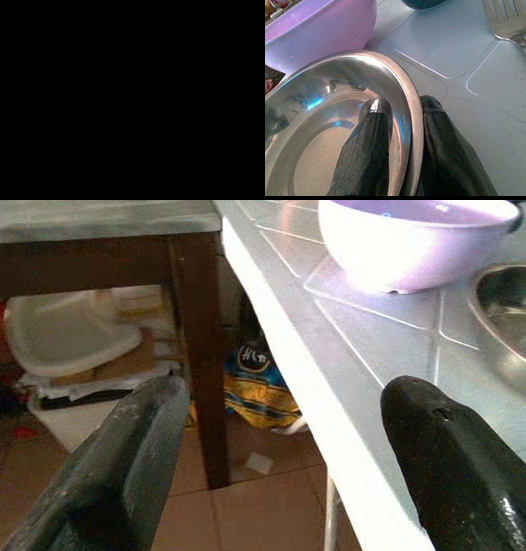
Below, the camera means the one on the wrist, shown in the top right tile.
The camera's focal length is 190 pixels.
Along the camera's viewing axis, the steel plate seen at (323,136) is 6 in out.
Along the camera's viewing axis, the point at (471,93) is 4 in out.
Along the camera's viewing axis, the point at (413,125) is 3 in out.
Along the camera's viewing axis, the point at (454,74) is 5 in out.
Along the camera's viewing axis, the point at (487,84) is 4 in out.
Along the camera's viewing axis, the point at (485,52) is 5 in out.
